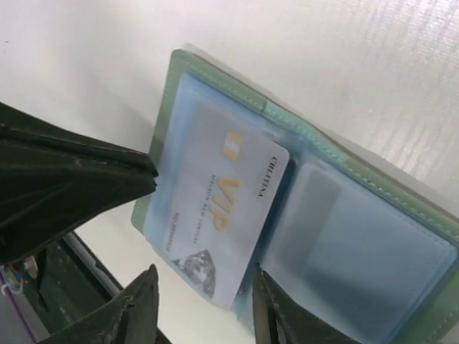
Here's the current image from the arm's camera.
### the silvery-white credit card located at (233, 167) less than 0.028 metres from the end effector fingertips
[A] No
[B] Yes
[A]

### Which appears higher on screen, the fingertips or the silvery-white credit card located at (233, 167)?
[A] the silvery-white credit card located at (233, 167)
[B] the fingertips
[A]

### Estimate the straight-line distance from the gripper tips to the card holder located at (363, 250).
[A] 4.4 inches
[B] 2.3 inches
[B]

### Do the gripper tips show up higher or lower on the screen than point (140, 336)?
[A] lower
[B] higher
[B]

